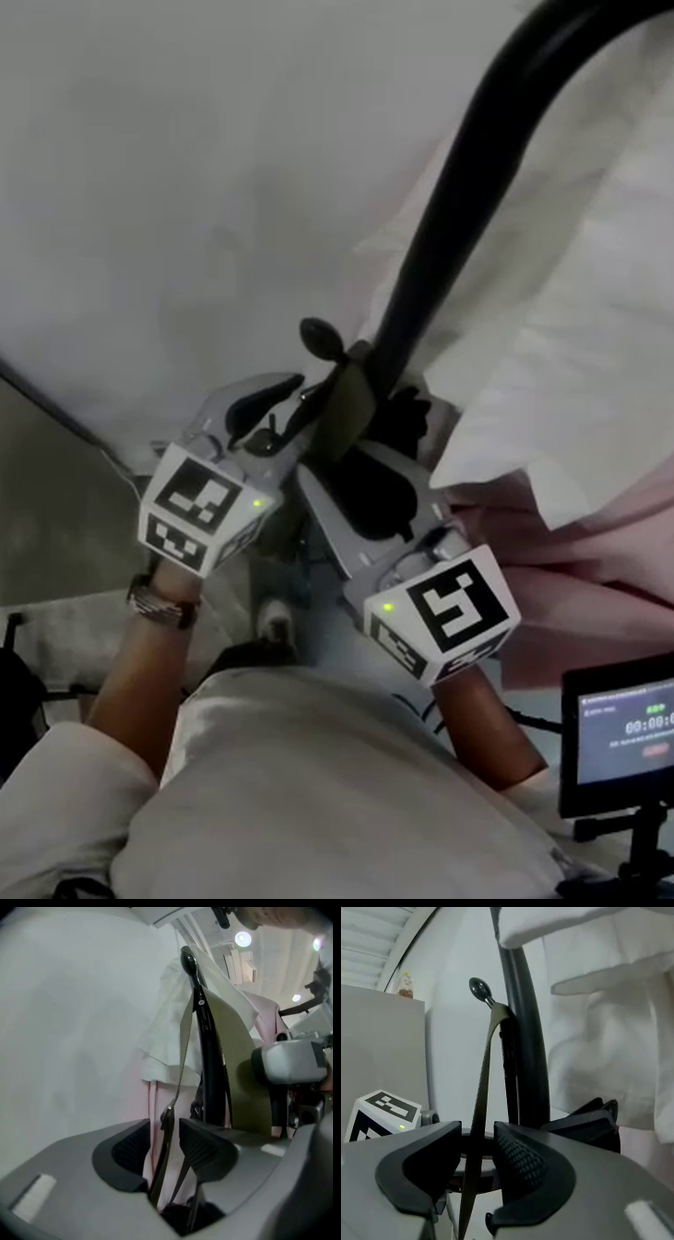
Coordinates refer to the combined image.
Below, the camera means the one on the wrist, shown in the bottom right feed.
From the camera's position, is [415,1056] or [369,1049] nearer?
[369,1049]

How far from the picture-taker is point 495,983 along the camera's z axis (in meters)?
0.396

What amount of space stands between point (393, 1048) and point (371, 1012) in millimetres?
170

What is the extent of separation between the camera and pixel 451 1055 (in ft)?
1.735

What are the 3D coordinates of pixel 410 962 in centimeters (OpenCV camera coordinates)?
(-79.6, -96.1, 79.7)

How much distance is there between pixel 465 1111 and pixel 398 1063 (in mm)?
331

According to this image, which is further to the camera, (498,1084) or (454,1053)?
(454,1053)

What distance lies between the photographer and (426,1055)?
25.19 inches

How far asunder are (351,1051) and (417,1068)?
0.890 ft

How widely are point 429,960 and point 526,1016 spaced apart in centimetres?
95.6

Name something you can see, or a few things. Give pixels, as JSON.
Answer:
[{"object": "strap", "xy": [484, 1070]}]

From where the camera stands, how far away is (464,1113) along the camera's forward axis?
503 mm

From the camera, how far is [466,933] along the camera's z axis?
440 mm

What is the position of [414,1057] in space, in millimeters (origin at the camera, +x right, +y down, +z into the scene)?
(-395, -62, 508)

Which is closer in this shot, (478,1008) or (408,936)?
(478,1008)

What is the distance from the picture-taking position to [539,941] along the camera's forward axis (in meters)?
0.305

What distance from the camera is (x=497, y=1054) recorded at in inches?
16.11

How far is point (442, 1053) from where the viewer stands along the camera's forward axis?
1.861 feet
